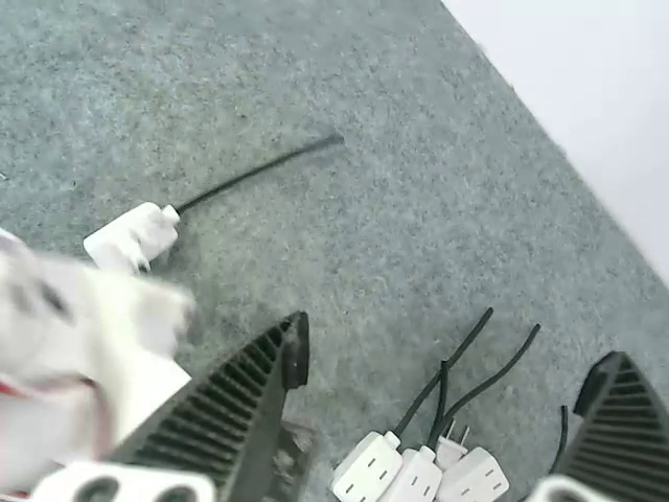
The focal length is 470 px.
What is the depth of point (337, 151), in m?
0.372
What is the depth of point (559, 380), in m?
0.400
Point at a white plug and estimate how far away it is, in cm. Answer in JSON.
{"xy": [123, 246], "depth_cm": 28.6}
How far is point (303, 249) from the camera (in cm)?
34.9
